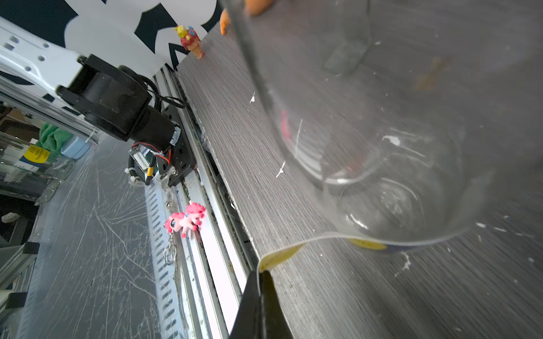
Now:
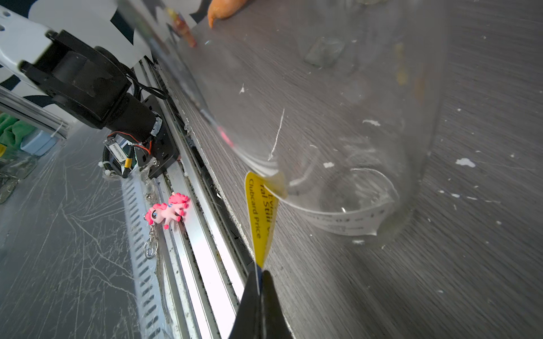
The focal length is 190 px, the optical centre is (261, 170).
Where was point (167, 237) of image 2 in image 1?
[184, 245]
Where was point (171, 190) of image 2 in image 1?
[189, 198]
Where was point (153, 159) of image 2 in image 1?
[172, 168]
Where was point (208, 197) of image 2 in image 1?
[222, 207]
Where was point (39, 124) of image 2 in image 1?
[75, 131]
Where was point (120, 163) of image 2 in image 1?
[143, 171]
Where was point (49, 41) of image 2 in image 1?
[80, 66]
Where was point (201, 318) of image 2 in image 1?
[214, 326]
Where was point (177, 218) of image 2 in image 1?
[194, 227]
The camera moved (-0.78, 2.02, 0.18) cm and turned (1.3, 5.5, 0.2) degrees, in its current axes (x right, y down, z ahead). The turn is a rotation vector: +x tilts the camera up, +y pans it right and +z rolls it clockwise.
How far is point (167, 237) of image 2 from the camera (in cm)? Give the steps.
In image 1: (184, 245)
Lens distortion: small, but non-square pixels can throw off triangulation
Depth ≈ 23.8 cm
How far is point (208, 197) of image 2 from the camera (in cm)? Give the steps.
In image 1: (222, 207)
Lens distortion: small
Without the rotation = (222, 207) rotated by (-1.3, -5.5, -0.2) degrees = (202, 213)
Shift in y = 213 - 197 = 16 px
Pixels from centre = 213 - 170 = 43 px
Depth = (focal length * move down - pixels from centre * move ahead) / shift = (190 * 2.02 - 43 * 0.18) / 16 = (383.8 - 7.74) / 16 = 376.06 / 16 = 23.5 cm
